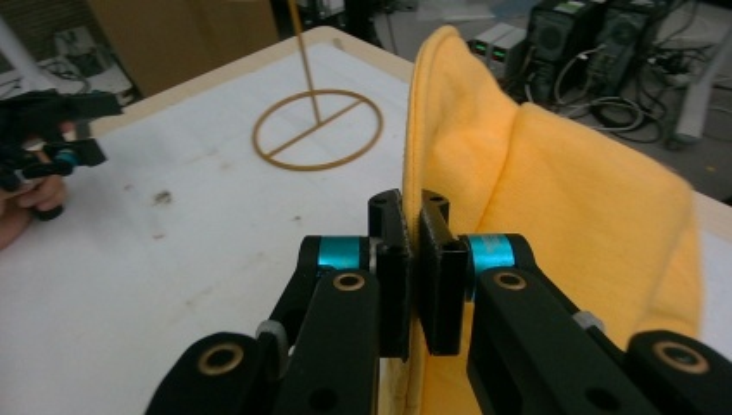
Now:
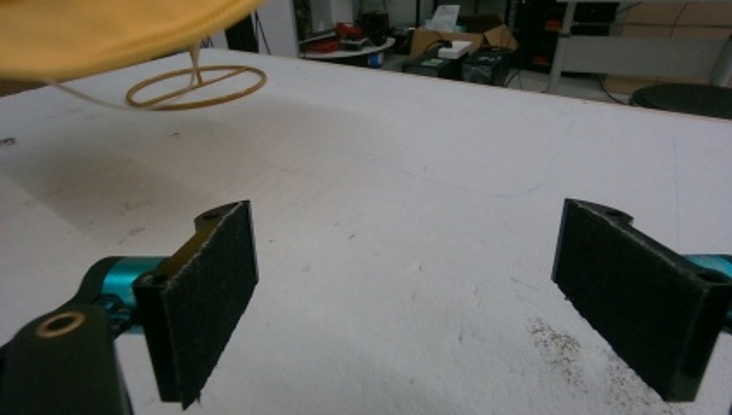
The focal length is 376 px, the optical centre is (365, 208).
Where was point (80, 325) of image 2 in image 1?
on the gripper
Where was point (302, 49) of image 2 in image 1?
out of view
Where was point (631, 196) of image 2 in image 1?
out of view
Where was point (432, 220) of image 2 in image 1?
out of view
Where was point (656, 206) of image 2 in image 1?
out of view
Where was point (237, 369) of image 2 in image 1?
out of view
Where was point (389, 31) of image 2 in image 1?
out of view
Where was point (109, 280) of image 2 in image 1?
on the gripper
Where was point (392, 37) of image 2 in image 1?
out of view
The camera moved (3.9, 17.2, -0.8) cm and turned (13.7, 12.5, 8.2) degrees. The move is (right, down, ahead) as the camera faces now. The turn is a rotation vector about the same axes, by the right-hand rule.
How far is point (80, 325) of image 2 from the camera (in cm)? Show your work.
In image 1: it moves with the camera, so can't triangulate
Depth ≈ 5.7 cm
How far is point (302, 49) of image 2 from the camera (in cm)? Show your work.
In image 1: out of view, so can't triangulate
Depth ≈ 258.7 cm
